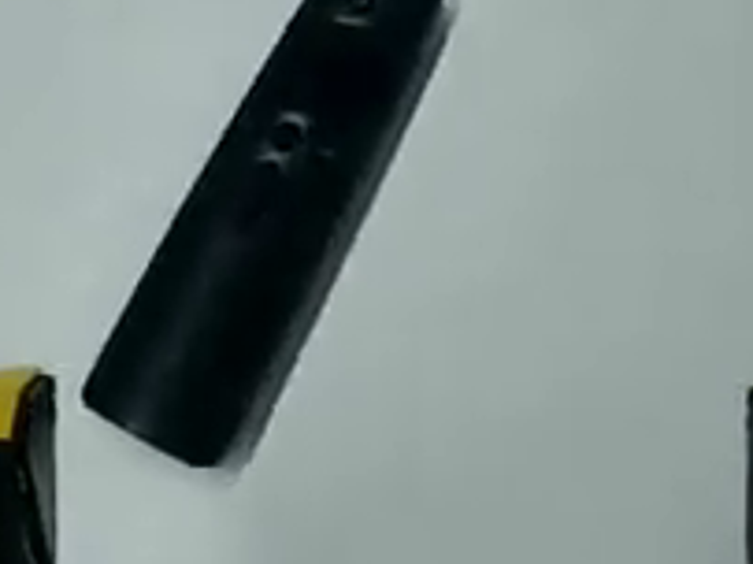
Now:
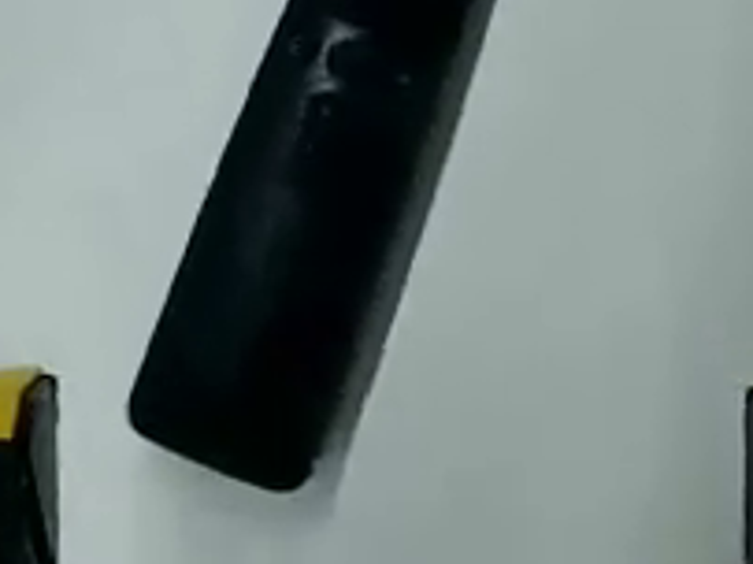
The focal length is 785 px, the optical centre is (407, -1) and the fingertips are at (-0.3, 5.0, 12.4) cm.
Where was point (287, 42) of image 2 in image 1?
[246, 121]
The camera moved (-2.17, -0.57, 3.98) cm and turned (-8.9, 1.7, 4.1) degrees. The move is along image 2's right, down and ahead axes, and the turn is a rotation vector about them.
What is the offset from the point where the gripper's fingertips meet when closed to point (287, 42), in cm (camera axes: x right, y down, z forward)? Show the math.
Match in image 1: (246, 121)
Lens distortion: small
Corrected for the turn = (246, 121) rotated by (8.9, -1.7, -4.1) degrees = (229, 10)
Disparity in x = 229 − 287 = -58 px
Pixels from centre = 229 − 407 = -178 px
Depth = (focal length × move right − pixels from centre × move ahead) / disparity = (785 × (-2.17) − (-178) × 3.98) / (-58) = (-1703.45 − (-708.44)) / (-58) = -995.01 / (-58) = 17.2 cm
Right of the camera = (x − centre x) × depth / focal length = (287 − 407) × 17.2 / 785 = -2.6 cm
Down from the camera = (y − centre y) × depth / focal length = (42 − (-1)) × 17.2 / 785 = 0.9 cm
From the fingertips = (right, down, depth) − fingertips = (-2.6, 0.9, 17.2) − (-0.3, 5.0, 12.4) = (-2.3, -4.1, 4.8) cm
Would the fingertips close on that exact spot? no
